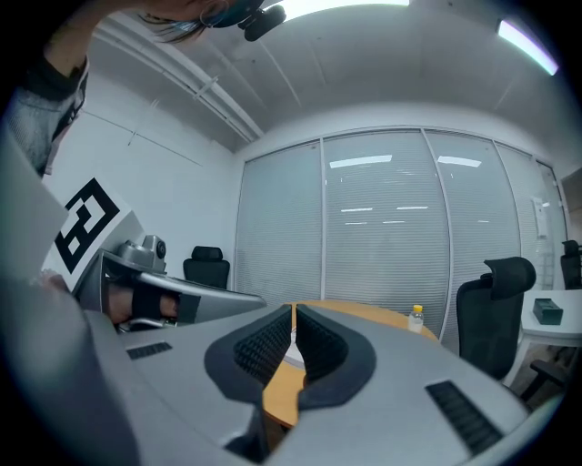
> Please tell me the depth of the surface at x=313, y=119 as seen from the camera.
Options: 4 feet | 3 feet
4 feet
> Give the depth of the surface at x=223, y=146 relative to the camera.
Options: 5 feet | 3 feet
5 feet
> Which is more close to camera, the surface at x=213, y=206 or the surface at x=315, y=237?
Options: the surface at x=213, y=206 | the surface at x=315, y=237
the surface at x=315, y=237
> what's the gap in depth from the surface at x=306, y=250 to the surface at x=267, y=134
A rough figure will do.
1 foot.
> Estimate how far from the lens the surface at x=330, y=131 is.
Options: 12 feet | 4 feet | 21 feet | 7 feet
4 feet
